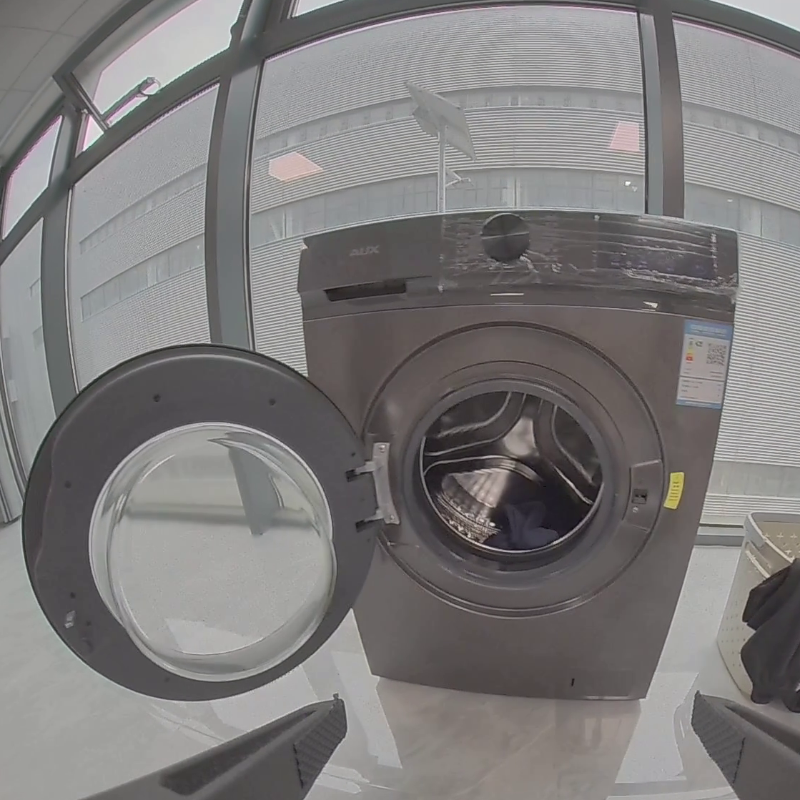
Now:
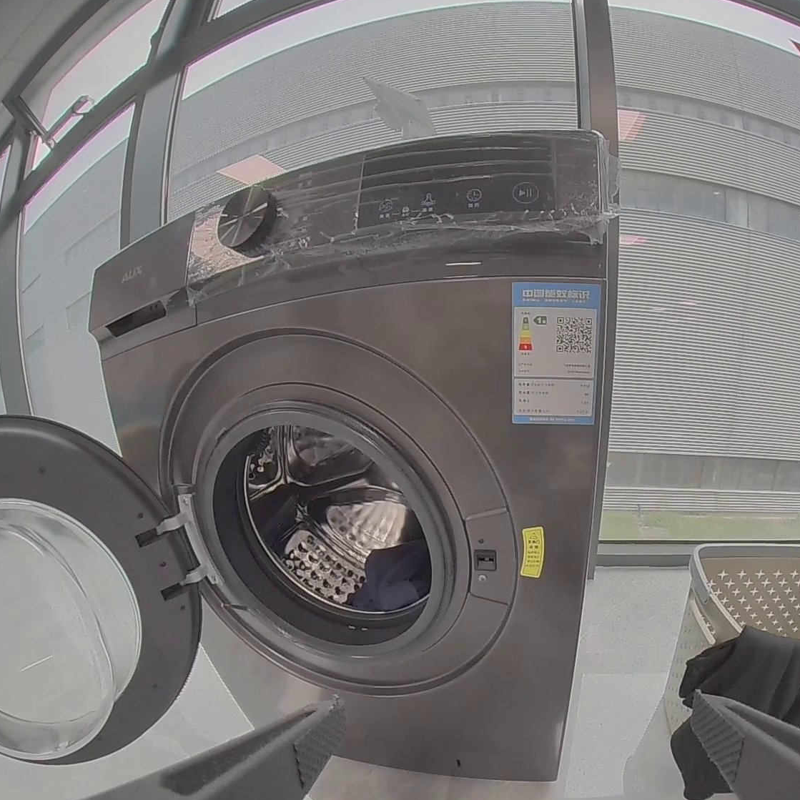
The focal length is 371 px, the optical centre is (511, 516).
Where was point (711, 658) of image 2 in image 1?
[770, 584]
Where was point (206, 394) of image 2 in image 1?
[433, 360]
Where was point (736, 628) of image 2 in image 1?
[788, 560]
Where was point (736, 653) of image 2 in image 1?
[788, 577]
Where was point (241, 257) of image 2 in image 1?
[497, 264]
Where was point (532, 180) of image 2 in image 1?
[703, 259]
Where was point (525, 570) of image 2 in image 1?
[668, 502]
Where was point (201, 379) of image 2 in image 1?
[431, 348]
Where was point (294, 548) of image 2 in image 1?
hidden
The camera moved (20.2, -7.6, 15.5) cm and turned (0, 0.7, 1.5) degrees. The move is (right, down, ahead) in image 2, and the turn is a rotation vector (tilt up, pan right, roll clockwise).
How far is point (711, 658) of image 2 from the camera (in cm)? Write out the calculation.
In image 1: (770, 584)
Lens distortion: too large to triangulate
Depth by eye: about 44.2 cm
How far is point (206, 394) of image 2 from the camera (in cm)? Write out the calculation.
In image 1: (433, 360)
Lens distortion: too large to triangulate
Depth by eye: about 30.7 cm
